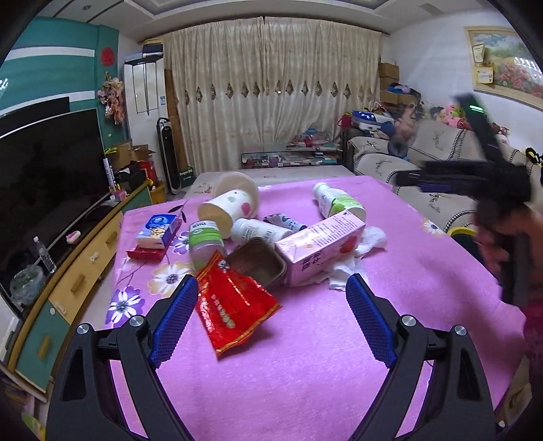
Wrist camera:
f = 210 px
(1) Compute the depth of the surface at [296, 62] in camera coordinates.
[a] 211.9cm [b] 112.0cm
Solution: a
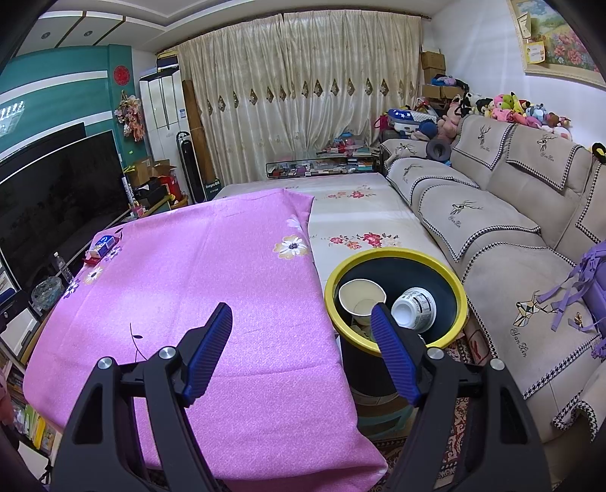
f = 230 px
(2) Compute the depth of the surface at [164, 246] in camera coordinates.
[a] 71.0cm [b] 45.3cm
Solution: b
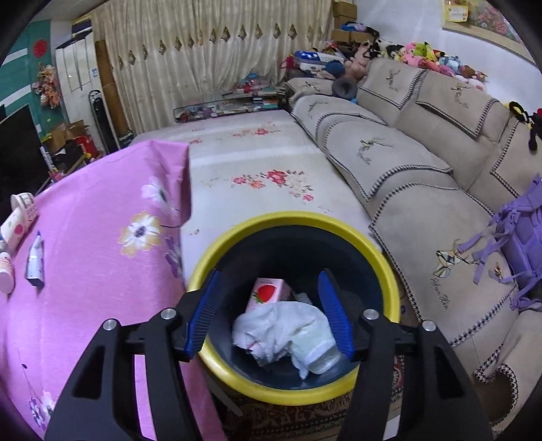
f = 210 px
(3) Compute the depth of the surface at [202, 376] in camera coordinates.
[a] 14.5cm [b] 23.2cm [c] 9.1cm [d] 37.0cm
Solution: a
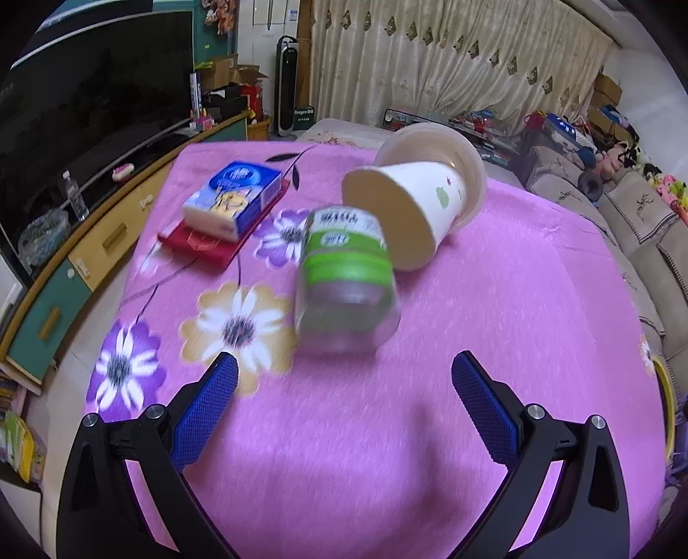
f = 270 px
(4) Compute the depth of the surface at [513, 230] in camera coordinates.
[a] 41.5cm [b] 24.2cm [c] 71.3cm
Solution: b
